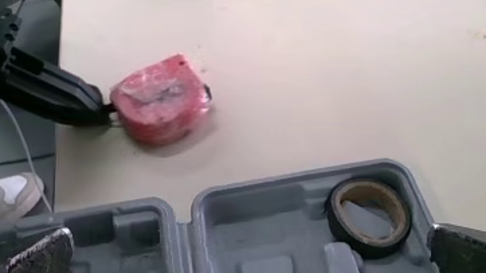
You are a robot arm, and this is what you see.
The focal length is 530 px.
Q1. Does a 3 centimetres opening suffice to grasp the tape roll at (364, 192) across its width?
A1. No

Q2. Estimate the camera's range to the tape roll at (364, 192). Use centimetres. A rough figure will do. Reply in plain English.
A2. The distance between the lens and the tape roll at (364, 192) is 29 centimetres.

